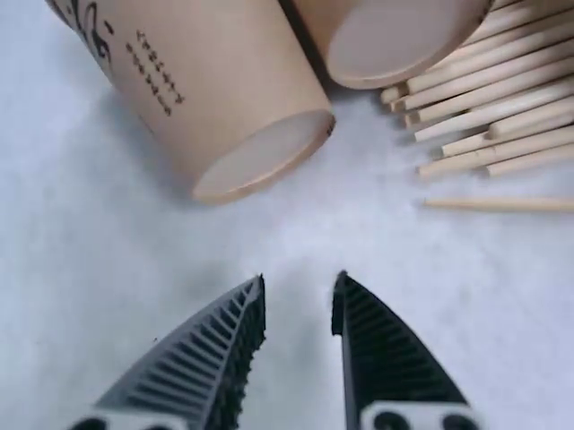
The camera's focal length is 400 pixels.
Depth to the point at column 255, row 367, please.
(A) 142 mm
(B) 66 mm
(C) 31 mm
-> (A) 142 mm
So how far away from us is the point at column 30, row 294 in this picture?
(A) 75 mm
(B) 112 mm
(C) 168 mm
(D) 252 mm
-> (C) 168 mm
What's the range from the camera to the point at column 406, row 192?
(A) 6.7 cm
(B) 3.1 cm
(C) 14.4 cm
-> (C) 14.4 cm
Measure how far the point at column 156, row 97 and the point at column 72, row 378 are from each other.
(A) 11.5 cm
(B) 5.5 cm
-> (A) 11.5 cm
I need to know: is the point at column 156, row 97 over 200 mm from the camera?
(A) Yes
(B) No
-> (B) No
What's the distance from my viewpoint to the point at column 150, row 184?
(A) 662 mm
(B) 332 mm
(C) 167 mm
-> (C) 167 mm
